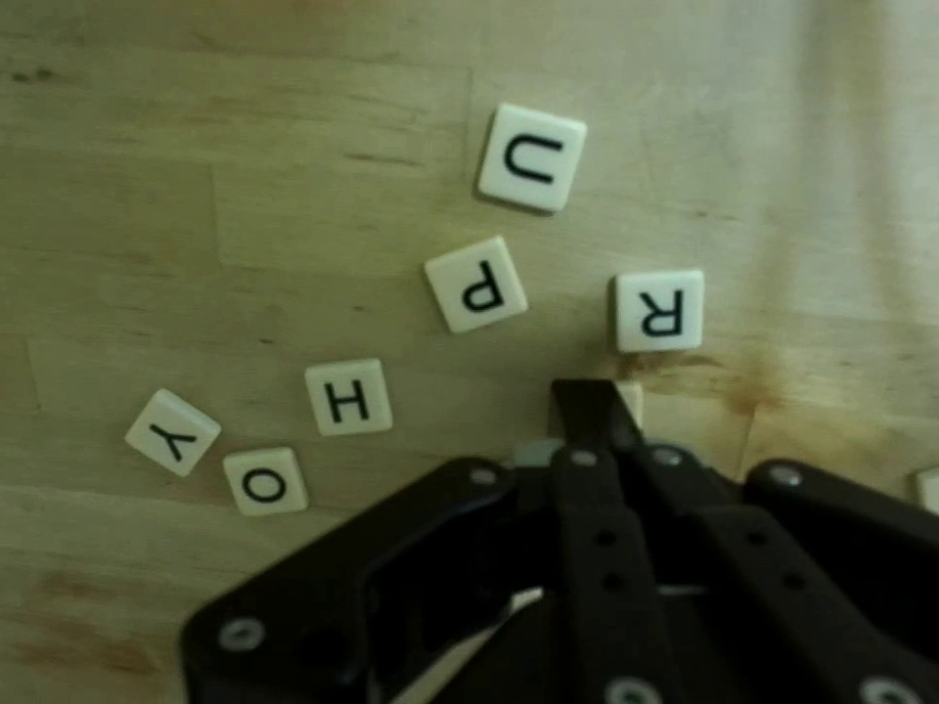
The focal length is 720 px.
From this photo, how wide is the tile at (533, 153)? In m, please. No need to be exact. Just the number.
0.02

